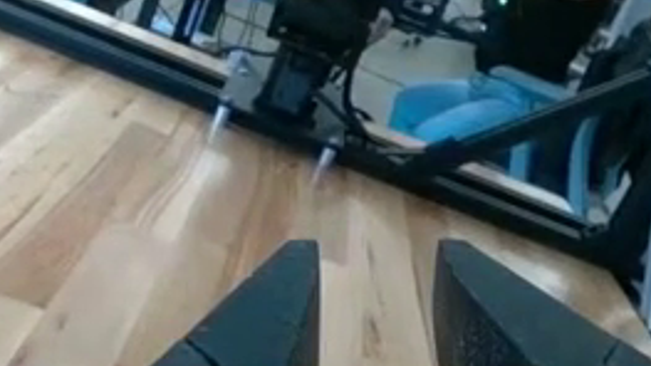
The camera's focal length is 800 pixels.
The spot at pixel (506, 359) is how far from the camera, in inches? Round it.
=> 3 inches
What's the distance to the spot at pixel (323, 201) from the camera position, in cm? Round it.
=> 69 centimeters
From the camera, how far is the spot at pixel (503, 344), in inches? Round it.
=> 3 inches
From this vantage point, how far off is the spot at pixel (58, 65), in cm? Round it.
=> 72 centimeters
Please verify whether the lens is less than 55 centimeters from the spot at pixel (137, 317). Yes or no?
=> yes
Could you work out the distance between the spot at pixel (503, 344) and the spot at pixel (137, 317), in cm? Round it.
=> 38 centimeters
